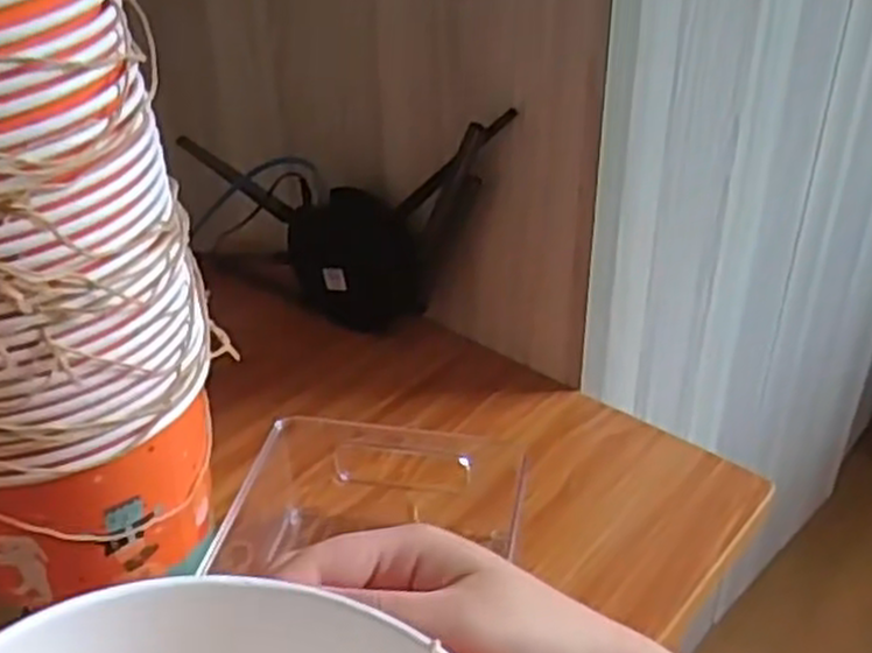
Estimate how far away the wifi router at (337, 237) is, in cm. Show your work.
Edge pixels: (177, 143), (517, 115)
True span ≈ 27.3 cm
Span in pixels = √((517 − 177)² + (143 − 115)²) = 341 px
Focal length ≈ 900 px
Depth = focal length × true span / span in pixels = 900 × 27.3 / 341 = 72.1 cm
